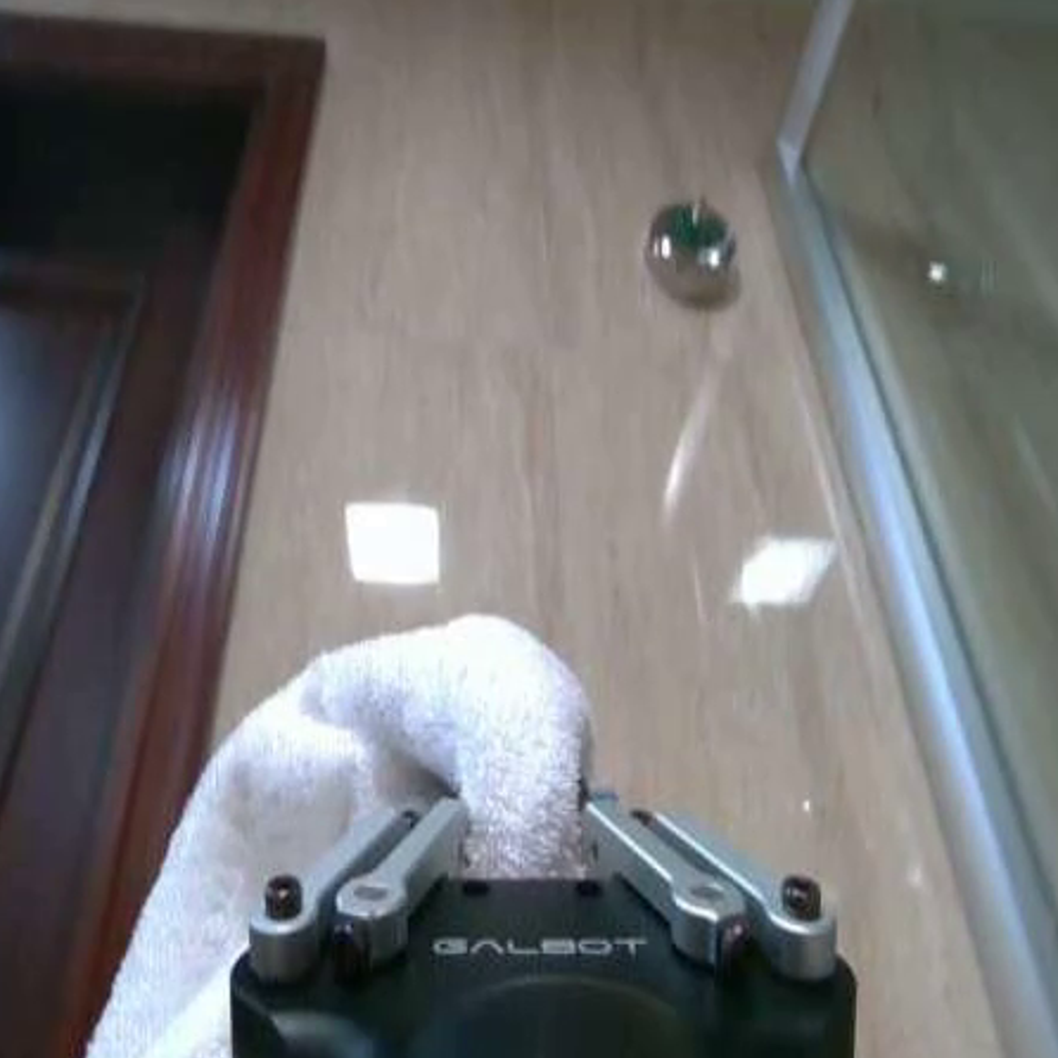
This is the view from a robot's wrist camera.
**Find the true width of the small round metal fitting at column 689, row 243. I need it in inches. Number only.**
3.5

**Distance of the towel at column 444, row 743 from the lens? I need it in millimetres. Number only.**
193

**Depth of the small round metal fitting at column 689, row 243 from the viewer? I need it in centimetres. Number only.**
75.2

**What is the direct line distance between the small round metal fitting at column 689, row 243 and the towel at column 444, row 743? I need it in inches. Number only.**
25.5

